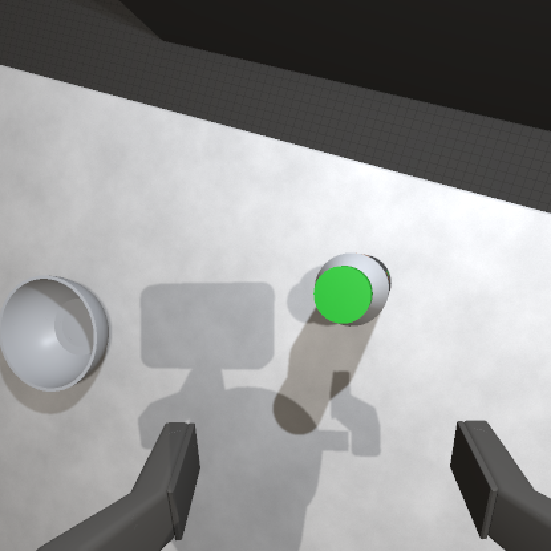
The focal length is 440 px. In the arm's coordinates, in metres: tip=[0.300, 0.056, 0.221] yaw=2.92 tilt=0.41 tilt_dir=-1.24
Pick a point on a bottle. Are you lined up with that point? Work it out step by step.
Bottle: at (352, 288)
Where the gripper would land: (371, 331)
Error right in the image ≈ -0.001 m
Error up in the image ≈ 0.043 m
Image right, in the arm's axes = (cos(yaw), sin(yaw)) = (cos(2.92), sin(2.92)) = (-0.976, 0.220)
Image up, in the arm's axes = (-sin(yaw), cos(yaw)) = (-0.220, -0.976)
Move = error right * image right + error up * image up = -0.001 * (-0.976, 0.220) + 0.043 * (-0.220, -0.976) = (-0.008, -0.042) m
New position = tip + move = (0.300, 0.056) + (-0.008, -0.042) = (0.292, 0.014) m
Distance to move = sqrt((-0.008)^2 + (-0.042)^2) = 0.043 m
Lined up (within 0.02 m)? 0.043 >= 0.02, so no
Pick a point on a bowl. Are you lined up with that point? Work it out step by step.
Bowl: at (52, 332)
Where the gripper would land: (371, 331)
Error right in the image ≈ -0.304 m
Error up in the image ≈ -0.007 m
Image right, in the arm's axes = (cos(yaw), sin(yaw)) = (cos(2.92), sin(2.92)) = (-0.976, 0.220)
Image up, in the arm's axes = (-sin(yaw), cos(yaw)) = (-0.220, -0.976)
Move = error right * image right + error up * image up = -0.304 * (-0.976, 0.220) + (-0.007) * (-0.220, -0.976) = (0.298, -0.060) m
New position = tip + move = (0.300, 0.056) + (0.298, -0.060) = (0.598, -0.004) m
Distance to move = sqrt(0.298^2 + (-0.060)^2) = 0.304 m
Lined up (within 0.02 m)? 0.304 >= 0.02, so no
